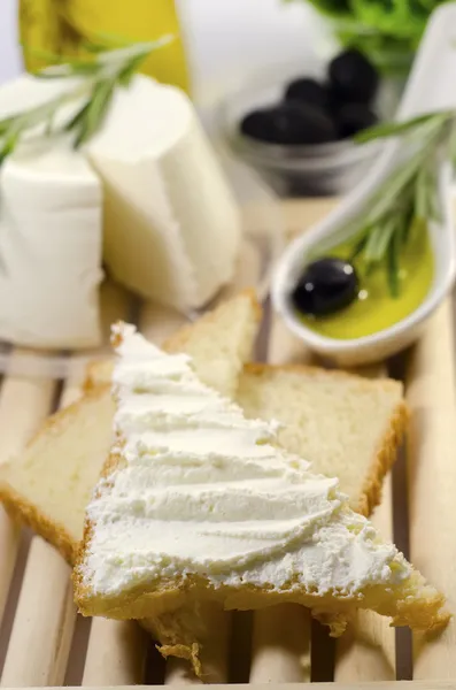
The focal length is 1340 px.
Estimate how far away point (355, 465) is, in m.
0.42
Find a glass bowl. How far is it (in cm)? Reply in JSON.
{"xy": [291, 158], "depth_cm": 54.0}
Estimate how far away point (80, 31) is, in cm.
53.6
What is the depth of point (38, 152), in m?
0.47
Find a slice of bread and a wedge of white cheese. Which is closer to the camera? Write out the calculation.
Slice of bread: pixel (225, 512), depth: about 37.5 cm
Wedge of white cheese: pixel (163, 198), depth: about 46.8 cm
Comparison: 37.5 < 46.8
Closer to the camera: slice of bread
